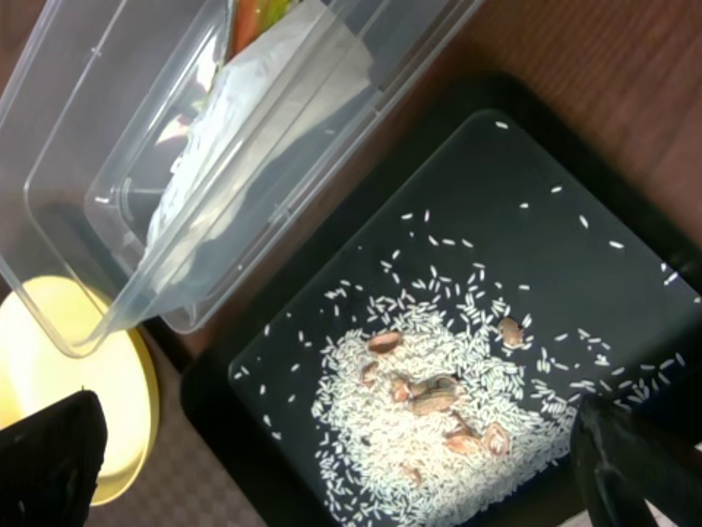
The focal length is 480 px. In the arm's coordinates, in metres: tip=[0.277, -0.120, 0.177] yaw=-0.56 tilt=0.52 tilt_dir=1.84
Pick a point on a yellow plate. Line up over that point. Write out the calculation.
Yellow plate: at (35, 375)
Spot straight below the gripper: (461, 298)
Offset right in the picture ~ -0.357 m
Offset up in the picture ~ -0.092 m
Picture right, in the arm's axes = (cos(yaw), sin(yaw)) = (cos(-0.56), sin(-0.56)) = (0.847, -0.531)
Picture up, in the arm's axes = (-sin(yaw), cos(yaw)) = (0.531, 0.847)
Move = offset right * picture right + offset up * picture up = -0.357 * (0.847, -0.531) + (-0.092) * (0.531, 0.847) = (-0.351, 0.112) m
New position = tip + move = (0.277, -0.120) + (-0.351, 0.112) = (-0.074, -0.008) m
Distance to move = sqrt((-0.351)**2 + 0.112**2) = 0.368 m
Lined up before moving (within 0.02 m)? 0.368 >= 0.02, so no
